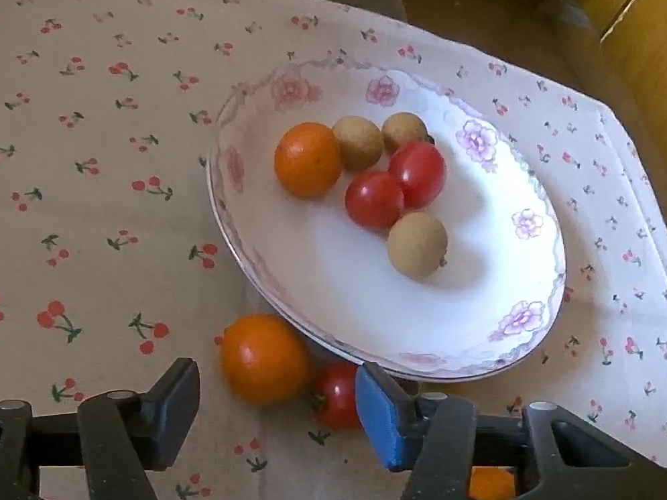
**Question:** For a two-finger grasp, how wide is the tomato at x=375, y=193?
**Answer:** Maybe 2.7 centimetres.

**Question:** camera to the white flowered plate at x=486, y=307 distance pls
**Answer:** I'd say 22.8 centimetres.

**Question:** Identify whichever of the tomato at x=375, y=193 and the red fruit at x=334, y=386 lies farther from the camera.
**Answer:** The tomato, I'd say.

